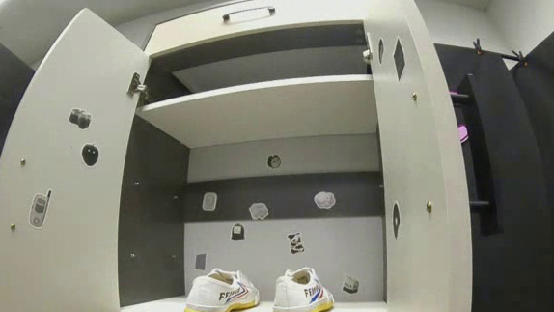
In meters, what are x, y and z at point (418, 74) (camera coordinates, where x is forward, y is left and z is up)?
(0.228, -0.110, 0.083)

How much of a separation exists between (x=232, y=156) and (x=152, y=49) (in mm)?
398

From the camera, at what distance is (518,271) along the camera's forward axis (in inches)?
23.96

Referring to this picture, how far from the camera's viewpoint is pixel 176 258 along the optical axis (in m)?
0.70

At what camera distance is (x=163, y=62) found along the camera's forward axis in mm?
716

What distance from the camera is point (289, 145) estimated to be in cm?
81.0

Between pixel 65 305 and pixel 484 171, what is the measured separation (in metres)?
1.07

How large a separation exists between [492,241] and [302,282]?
61.0 cm

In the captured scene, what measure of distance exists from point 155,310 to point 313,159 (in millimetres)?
536

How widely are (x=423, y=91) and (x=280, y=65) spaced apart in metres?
0.59

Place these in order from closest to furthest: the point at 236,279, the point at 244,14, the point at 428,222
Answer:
the point at 428,222 < the point at 236,279 < the point at 244,14

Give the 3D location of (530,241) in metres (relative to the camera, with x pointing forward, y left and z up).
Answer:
(0.632, -0.726, -0.220)

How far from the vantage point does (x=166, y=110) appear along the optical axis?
0.65 meters

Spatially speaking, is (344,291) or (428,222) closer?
(428,222)

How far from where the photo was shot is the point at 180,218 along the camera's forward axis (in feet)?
2.49

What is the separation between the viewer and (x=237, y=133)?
78.4 centimetres

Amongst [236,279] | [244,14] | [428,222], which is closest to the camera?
[428,222]

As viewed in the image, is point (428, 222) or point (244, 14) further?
point (244, 14)

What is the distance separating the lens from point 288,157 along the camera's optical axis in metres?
0.80

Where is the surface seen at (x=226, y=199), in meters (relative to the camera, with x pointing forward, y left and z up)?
(0.789, 0.132, -0.124)

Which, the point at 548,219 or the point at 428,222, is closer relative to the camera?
the point at 428,222

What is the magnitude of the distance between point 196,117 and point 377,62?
0.42 m

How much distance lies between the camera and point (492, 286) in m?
0.63
